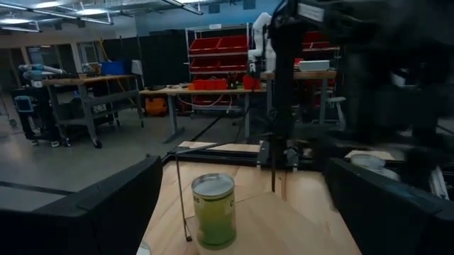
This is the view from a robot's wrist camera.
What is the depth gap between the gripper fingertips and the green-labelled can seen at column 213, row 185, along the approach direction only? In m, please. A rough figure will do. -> 0.21 meters
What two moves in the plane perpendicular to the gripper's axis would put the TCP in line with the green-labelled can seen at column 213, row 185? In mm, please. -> 34 millimeters to the left and 146 millimeters down
